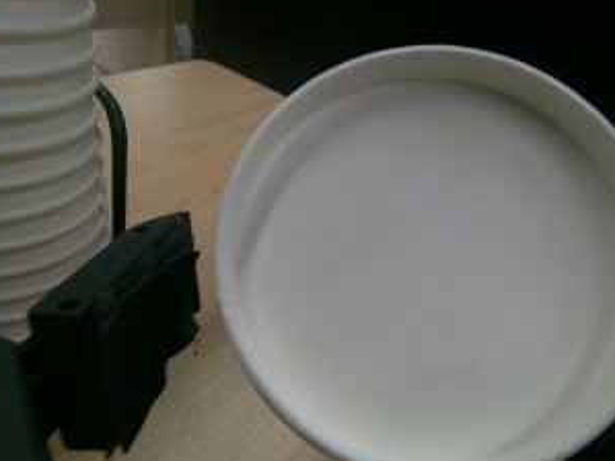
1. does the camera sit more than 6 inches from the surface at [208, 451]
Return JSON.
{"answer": true}
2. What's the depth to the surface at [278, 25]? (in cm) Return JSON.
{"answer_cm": 133.9}
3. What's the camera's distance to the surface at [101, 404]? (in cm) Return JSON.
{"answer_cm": 6.9}
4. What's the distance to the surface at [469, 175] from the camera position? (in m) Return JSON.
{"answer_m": 0.082}
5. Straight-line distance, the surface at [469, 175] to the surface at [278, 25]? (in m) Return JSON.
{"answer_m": 1.399}
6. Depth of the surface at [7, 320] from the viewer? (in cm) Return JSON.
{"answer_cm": 20.7}
